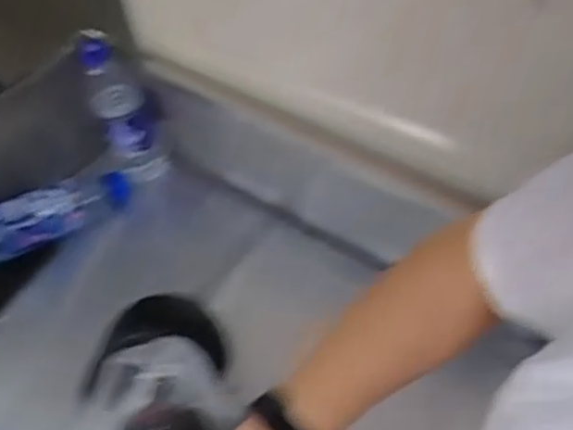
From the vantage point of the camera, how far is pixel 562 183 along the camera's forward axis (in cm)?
35.5

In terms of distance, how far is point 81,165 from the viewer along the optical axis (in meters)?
0.94

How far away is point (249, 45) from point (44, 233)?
1.171 feet

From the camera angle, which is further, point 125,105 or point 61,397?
point 125,105

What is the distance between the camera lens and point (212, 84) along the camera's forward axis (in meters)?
0.78

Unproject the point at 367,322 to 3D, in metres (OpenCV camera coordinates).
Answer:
(0.054, 0.071, 0.430)

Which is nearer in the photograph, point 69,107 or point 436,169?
point 436,169

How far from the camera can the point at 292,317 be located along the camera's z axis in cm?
79.0

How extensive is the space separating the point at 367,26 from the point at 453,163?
153mm

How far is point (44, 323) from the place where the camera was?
81.7 centimetres

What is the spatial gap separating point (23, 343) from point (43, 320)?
3.6 centimetres

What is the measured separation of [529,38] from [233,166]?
49.1 centimetres

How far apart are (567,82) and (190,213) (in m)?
0.53

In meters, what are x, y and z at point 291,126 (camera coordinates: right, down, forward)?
(0.005, -0.099, 0.726)

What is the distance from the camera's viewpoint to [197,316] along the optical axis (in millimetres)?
797

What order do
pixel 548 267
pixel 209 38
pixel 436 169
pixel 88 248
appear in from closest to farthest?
pixel 548 267
pixel 436 169
pixel 209 38
pixel 88 248

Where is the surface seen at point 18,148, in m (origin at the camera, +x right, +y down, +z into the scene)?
(-0.367, -0.091, 0.891)

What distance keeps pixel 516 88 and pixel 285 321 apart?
396 millimetres

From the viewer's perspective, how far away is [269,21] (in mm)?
702

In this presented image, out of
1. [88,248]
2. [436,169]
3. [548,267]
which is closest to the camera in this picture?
[548,267]

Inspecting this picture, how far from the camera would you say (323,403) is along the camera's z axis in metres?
0.42

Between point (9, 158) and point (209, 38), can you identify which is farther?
point (9, 158)

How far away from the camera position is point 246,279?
0.83 metres
